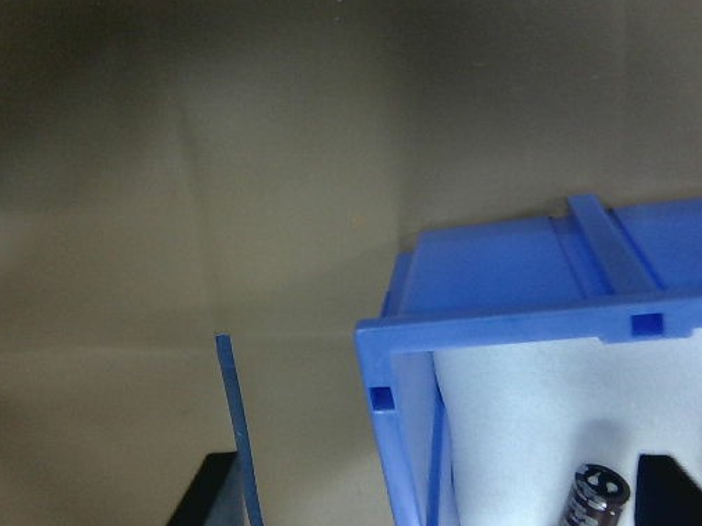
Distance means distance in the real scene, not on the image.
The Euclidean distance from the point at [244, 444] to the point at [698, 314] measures 0.301 m.
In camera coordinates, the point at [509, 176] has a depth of 0.334 m.
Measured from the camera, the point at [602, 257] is 0.260 m away.
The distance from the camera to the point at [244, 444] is 0.426 m.
